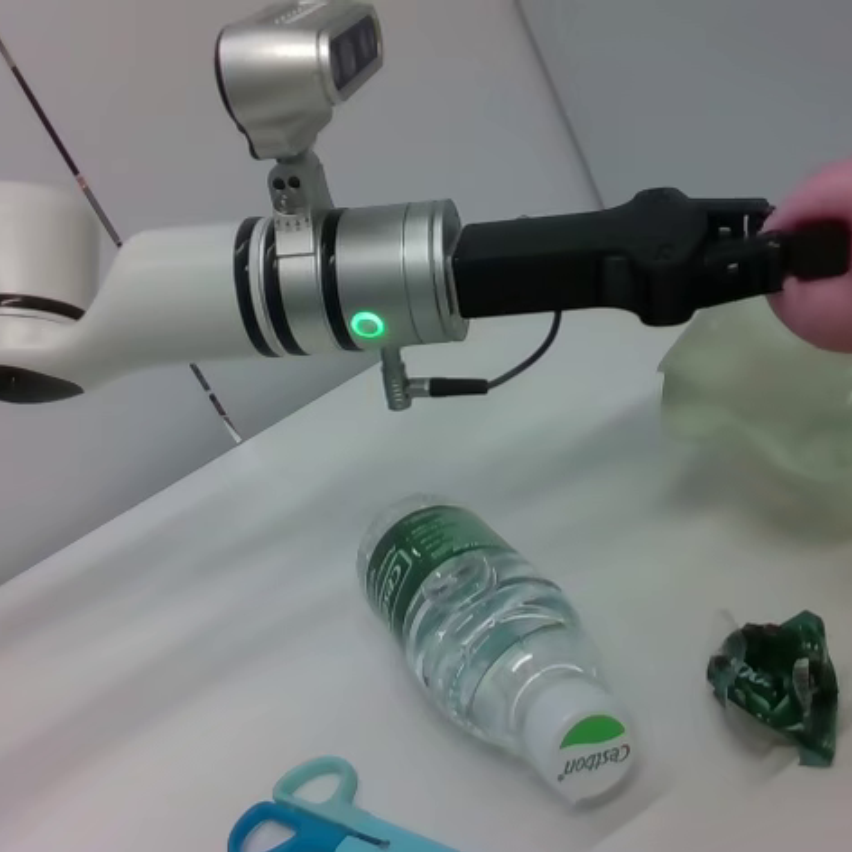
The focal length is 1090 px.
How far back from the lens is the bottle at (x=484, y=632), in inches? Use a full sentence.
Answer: The range from the camera to the bottle at (x=484, y=632) is 14.2 inches.
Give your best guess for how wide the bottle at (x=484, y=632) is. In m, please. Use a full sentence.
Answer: A gripper closing on the bottle at (x=484, y=632) needs an opening of about 0.059 meters.
